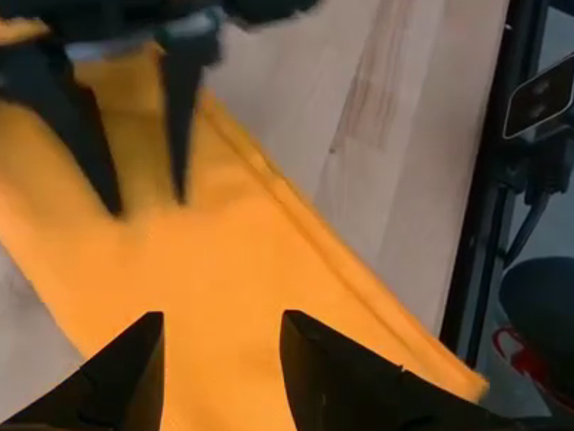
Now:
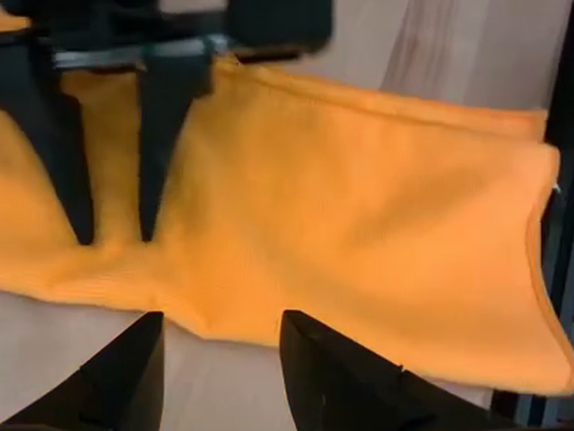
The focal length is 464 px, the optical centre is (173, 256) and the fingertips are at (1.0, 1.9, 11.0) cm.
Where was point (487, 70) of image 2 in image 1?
[427, 116]
